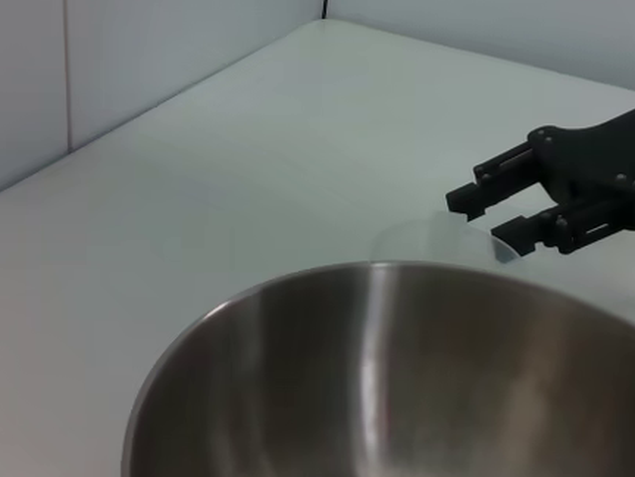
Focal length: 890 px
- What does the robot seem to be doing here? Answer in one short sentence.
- A black gripper seems to be handling a clear, rounded object behind a metal container.
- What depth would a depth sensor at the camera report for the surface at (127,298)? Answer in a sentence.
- That's 48.6 centimetres.
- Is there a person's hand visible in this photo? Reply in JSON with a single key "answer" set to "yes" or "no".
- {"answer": "no"}
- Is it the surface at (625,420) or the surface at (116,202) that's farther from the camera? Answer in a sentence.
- The surface at (116,202) lies farther out.
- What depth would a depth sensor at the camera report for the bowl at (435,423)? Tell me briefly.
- Maybe 37.6 centimetres.
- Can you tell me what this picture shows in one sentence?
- A shiny metal container fills the foreground on a white surface, with a black two-fingered gripper reaching in from the right beside a clear, rounded object.
